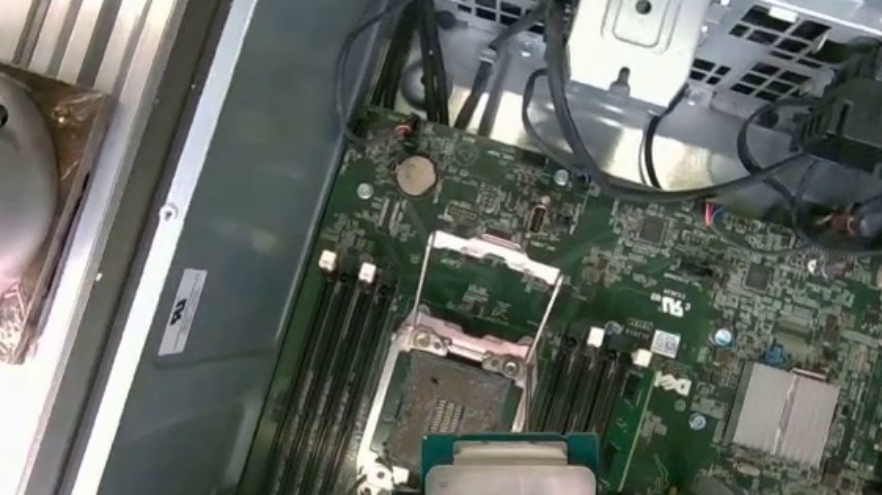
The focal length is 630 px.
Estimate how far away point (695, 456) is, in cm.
31.0
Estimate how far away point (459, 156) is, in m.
0.321
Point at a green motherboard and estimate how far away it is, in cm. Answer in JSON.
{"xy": [733, 365], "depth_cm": 31.2}
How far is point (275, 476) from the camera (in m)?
0.313
